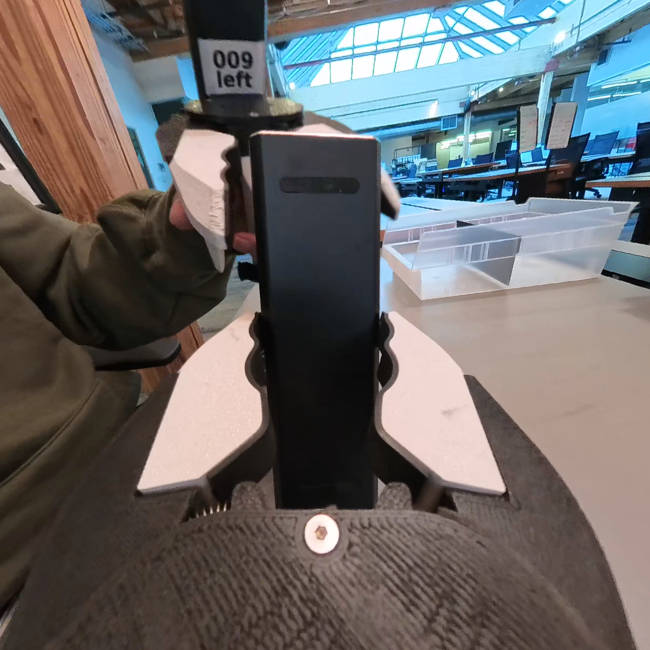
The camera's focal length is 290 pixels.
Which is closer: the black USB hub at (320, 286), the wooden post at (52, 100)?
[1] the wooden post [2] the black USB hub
[2] the black USB hub
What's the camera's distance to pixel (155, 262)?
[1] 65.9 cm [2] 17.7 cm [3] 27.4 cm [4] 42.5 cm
[3] 27.4 cm
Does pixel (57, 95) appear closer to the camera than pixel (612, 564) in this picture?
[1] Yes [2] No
[2] No
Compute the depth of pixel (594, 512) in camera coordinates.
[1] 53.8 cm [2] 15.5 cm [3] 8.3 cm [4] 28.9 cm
[2] 15.5 cm
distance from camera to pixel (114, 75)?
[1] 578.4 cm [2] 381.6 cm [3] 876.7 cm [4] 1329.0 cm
[2] 381.6 cm
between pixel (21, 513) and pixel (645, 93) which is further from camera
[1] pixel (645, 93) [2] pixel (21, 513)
[1] pixel (645, 93)
